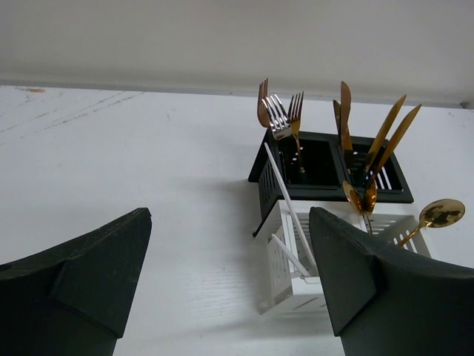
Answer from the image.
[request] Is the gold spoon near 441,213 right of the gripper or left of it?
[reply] right
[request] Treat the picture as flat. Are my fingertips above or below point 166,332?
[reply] above
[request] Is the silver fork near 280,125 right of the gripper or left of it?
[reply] right
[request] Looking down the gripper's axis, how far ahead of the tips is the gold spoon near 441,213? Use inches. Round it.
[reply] 4in
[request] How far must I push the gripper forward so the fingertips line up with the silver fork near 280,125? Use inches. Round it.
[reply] 8in
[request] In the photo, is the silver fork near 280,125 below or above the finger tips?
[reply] above
